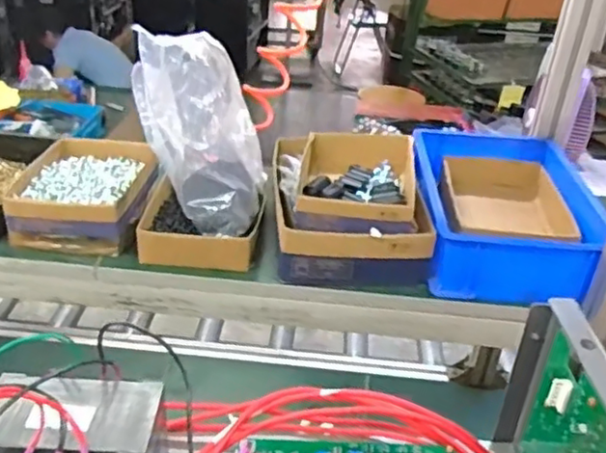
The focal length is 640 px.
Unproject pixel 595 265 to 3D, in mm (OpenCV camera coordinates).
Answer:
(309, 41, 679)

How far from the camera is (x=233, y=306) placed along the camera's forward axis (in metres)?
0.74

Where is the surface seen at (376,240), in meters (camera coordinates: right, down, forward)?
(0.081, 0.015, 0.702)

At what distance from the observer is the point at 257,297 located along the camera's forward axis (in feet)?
2.40

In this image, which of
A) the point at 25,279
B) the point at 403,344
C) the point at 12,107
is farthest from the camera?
the point at 12,107

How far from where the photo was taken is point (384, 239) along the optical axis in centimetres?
70.3

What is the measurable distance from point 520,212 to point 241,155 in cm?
39.0

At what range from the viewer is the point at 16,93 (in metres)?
2.11

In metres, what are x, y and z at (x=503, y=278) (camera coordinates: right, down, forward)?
(0.218, 0.056, 0.701)

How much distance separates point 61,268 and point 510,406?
517 mm

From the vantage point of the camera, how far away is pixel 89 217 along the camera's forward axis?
2.442ft

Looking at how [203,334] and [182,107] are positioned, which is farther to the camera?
[203,334]

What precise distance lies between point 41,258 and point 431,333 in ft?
1.53

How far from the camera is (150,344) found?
4.057 feet

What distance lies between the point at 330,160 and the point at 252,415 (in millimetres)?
431

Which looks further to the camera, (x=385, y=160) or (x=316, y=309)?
(x=385, y=160)

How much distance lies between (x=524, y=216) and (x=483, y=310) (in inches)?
8.19

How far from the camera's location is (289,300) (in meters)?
0.73

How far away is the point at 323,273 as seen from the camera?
28.38 inches

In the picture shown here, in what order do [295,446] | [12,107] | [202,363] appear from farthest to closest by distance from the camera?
1. [12,107]
2. [202,363]
3. [295,446]

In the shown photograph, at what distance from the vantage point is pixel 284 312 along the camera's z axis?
29.06 inches

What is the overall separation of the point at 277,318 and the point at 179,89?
301 mm

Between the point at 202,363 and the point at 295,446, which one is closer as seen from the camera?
the point at 295,446
